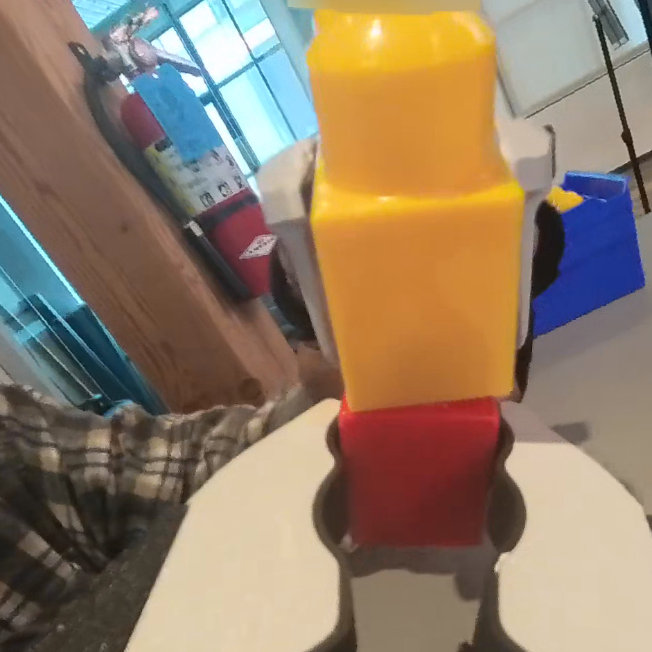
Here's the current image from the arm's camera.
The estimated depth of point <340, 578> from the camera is 7 centimetres.
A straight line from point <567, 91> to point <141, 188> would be 494 centimetres long.
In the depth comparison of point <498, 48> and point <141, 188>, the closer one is point <141, 188>.
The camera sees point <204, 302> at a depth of 89 centimetres.
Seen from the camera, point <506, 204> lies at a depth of 9 centimetres.
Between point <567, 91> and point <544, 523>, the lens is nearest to point <544, 523>.
